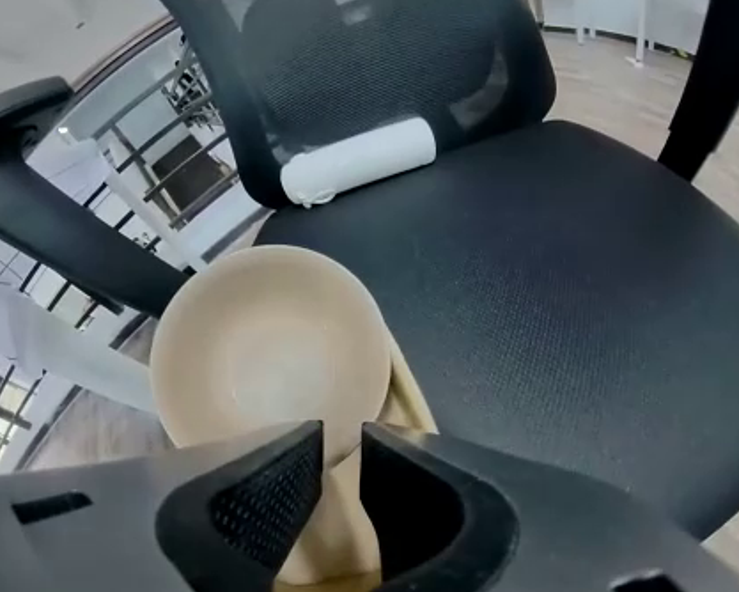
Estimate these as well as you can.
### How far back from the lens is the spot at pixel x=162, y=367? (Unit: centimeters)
It's 11.3 cm away.

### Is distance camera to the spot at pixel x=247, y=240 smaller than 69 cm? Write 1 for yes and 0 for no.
0

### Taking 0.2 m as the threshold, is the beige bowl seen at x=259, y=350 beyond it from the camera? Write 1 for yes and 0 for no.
0

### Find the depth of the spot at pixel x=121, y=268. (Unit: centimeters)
I'd say 17.5 cm.

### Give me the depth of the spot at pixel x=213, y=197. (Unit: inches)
About 48.8 in from the camera.

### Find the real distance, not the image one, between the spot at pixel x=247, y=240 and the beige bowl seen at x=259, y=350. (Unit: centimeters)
Best guess: 128.8 cm.

